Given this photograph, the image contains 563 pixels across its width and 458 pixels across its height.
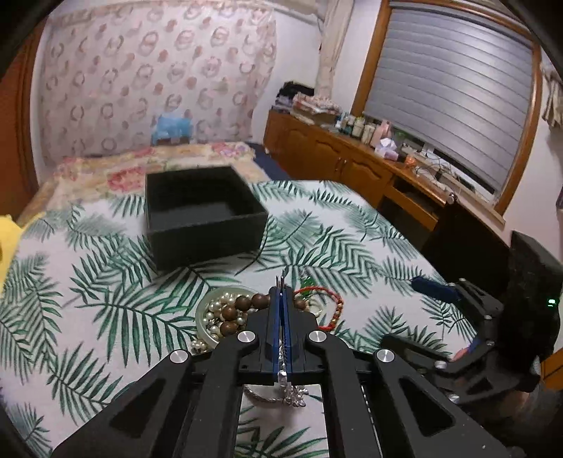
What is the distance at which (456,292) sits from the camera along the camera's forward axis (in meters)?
0.166

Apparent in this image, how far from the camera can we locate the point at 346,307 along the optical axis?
231 millimetres

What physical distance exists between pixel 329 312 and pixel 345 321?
21mm

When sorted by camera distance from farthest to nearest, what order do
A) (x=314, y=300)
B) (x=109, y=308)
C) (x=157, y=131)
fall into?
1. (x=157, y=131)
2. (x=314, y=300)
3. (x=109, y=308)

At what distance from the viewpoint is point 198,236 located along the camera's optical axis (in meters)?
0.202

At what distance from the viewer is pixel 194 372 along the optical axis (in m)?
0.063

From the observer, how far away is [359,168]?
4.293 feet

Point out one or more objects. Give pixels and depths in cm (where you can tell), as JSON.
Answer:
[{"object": "thin silver chain", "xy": [283, 384]}, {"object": "floral cover", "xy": [141, 169], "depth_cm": 92.1}, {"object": "open black box", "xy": [208, 243], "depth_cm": 21.5}, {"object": "pale round dish", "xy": [199, 318], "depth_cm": 16.5}, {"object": "red cord bracelet", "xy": [337, 311]}, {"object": "brown wooden bead bracelet", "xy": [243, 305]}]

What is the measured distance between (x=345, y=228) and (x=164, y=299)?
0.293 m

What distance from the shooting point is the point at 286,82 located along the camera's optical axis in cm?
176.6

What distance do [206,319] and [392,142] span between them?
150.2 centimetres

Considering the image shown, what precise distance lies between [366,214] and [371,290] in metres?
0.203

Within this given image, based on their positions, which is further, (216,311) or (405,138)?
(405,138)

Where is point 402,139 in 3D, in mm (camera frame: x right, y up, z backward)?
(891, 739, -1292)

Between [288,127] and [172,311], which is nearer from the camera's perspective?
[172,311]

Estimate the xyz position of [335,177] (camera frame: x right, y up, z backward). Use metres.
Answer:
(0.394, 0.453, -1.488)

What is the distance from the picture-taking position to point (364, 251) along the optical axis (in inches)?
12.59

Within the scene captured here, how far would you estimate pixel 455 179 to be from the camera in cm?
107.3
